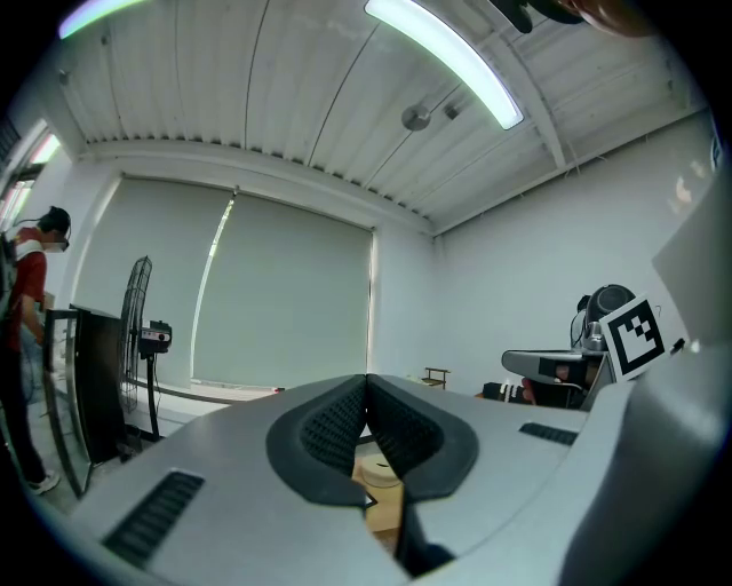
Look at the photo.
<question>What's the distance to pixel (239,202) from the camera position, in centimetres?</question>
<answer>Estimated at 170.4 centimetres.</answer>
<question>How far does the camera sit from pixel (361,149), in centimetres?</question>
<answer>Roughly 168.7 centimetres from the viewpoint.</answer>
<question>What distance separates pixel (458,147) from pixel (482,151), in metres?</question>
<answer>Best guess: 0.321 metres.</answer>
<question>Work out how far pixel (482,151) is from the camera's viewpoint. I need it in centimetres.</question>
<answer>The camera is 150.8 centimetres from pixel (482,151).</answer>
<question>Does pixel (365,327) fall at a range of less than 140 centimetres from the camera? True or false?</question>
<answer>false</answer>
